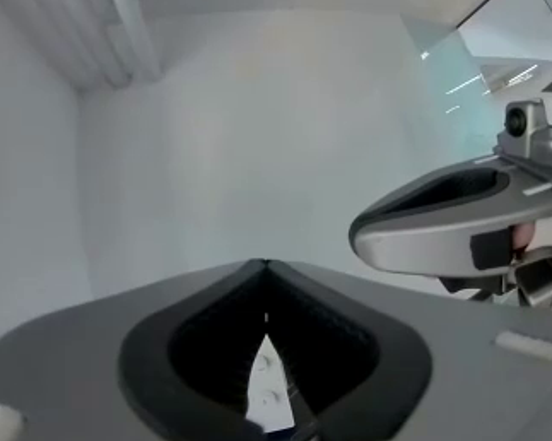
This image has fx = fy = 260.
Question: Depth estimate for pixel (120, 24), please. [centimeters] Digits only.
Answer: 78.0

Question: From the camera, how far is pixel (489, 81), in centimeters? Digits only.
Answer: 170.1

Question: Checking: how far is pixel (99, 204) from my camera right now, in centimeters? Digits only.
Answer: 116.9

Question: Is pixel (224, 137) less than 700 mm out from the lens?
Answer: No

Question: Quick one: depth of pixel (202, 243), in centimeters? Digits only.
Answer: 128.4

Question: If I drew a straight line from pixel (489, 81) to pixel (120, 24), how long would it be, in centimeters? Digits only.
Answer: 281.1

